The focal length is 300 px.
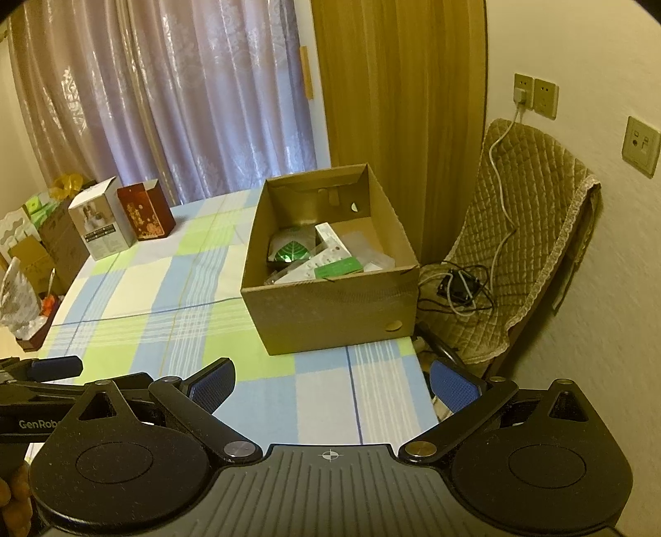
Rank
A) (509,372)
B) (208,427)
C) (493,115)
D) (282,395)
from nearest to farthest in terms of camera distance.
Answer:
(208,427) → (282,395) → (493,115) → (509,372)

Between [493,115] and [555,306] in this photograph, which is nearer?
[555,306]

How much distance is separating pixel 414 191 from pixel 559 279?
52.6 cm

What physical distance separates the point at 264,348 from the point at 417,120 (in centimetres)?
74.6

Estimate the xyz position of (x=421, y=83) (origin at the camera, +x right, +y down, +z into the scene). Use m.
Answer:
(0.259, -0.563, 0.699)

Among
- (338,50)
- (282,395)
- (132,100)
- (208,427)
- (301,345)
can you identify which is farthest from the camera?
(132,100)

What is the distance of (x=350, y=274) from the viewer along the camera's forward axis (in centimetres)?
34.6

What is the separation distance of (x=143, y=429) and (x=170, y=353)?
464 mm

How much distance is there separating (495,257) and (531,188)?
0.217 metres

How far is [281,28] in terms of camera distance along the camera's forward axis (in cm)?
110.4

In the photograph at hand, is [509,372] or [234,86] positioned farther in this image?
[234,86]

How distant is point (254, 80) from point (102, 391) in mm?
1657

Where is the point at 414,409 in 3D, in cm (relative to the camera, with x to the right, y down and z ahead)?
(10.6, 15.1, 34.8)

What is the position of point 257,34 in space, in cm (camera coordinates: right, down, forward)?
(-34.3, -123.3, 112.1)

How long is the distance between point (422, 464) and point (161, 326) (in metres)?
0.558

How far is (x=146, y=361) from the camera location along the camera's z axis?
1.478ft

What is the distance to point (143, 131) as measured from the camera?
1299mm

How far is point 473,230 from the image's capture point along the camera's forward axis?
2.903ft

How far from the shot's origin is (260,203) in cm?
53.0

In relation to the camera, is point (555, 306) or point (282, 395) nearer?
point (282, 395)

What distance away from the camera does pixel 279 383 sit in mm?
403

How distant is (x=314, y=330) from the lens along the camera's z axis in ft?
1.322

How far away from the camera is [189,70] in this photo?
1.189 m
